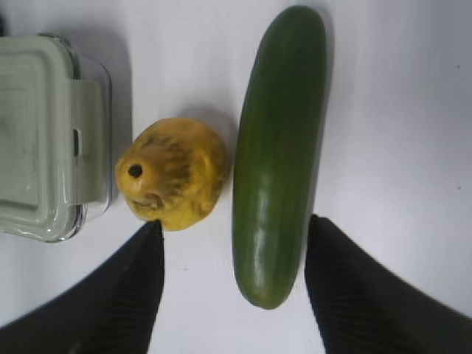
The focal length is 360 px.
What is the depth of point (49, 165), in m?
0.24
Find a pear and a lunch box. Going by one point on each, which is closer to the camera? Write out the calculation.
Pear: at (173, 173), depth: about 19.4 cm
Lunch box: at (44, 133), depth: about 23.9 cm
Depths: 19.4 < 23.9
Answer: pear
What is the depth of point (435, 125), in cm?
19.7
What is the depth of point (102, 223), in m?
0.31
